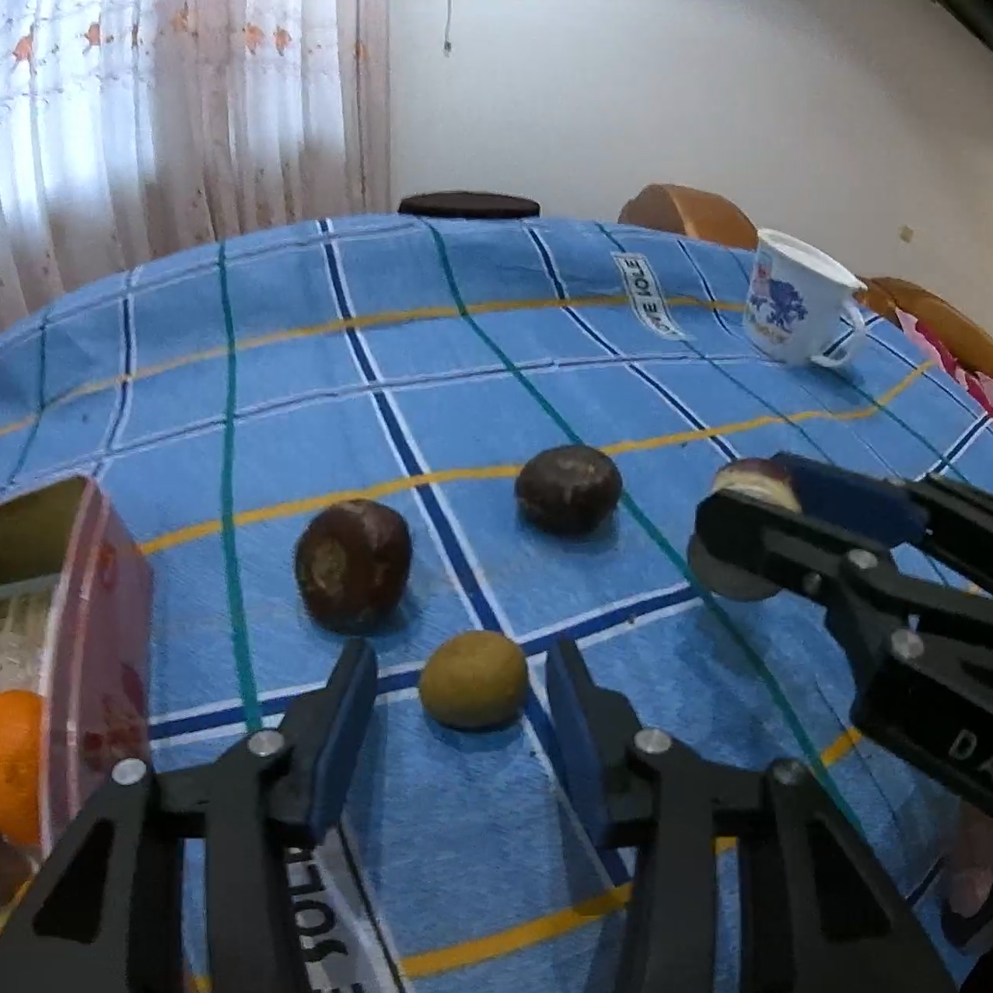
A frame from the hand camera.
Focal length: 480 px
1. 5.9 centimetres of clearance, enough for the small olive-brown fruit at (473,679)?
Yes
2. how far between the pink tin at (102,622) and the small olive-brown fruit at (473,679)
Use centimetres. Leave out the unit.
10.7
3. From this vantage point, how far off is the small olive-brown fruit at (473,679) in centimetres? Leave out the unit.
11.0
